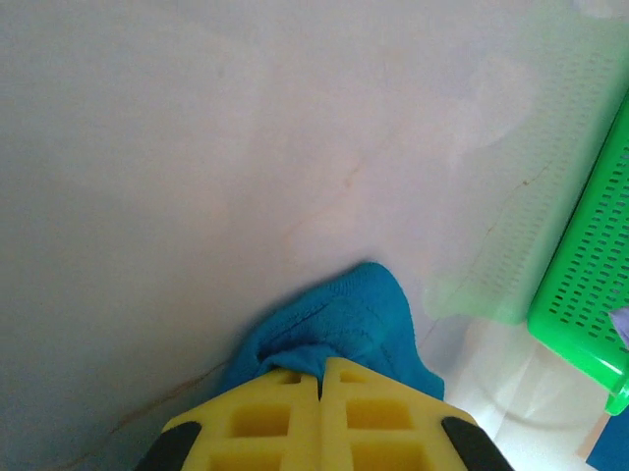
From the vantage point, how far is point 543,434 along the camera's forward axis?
0.67 m

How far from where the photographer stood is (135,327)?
0.207 ft

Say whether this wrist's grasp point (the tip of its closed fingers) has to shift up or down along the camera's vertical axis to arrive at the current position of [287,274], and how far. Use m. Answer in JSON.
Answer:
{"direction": "up", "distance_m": 0.026}

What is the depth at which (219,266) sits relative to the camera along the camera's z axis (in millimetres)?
72

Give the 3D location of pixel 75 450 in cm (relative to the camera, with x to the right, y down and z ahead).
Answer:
(-4.0, 3.6, 6.4)

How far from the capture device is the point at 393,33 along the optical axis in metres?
0.08

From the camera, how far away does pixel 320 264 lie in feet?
0.31

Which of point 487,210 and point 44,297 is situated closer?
point 44,297

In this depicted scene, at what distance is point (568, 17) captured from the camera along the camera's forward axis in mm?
161

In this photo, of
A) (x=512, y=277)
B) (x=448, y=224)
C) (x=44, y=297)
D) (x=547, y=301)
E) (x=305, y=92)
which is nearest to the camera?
(x=44, y=297)

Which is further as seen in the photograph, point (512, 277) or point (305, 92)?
point (512, 277)

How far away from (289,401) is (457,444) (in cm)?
2.9

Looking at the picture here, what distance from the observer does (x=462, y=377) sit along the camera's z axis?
0.28 m

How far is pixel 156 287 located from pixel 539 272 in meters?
0.37

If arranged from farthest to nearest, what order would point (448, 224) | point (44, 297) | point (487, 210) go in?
1. point (487, 210)
2. point (448, 224)
3. point (44, 297)

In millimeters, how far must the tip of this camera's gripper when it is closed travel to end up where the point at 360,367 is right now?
14

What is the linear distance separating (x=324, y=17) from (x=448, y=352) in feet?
0.66

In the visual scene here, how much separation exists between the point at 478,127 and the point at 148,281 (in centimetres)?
12.0

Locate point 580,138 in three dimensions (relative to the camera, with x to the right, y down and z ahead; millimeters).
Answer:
(189, -69, 273)

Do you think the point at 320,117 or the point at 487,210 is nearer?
the point at 320,117

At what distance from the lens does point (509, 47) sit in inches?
5.11

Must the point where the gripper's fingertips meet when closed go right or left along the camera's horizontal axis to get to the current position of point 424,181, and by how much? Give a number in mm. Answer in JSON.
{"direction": "right", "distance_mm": 32}

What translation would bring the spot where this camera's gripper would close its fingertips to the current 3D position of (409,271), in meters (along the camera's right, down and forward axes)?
(0.032, -0.022, 0.043)

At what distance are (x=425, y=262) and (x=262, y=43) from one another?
10.4cm

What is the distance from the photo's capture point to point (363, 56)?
0.08 m

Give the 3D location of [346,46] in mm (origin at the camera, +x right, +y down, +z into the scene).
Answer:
(6, -37, 75)
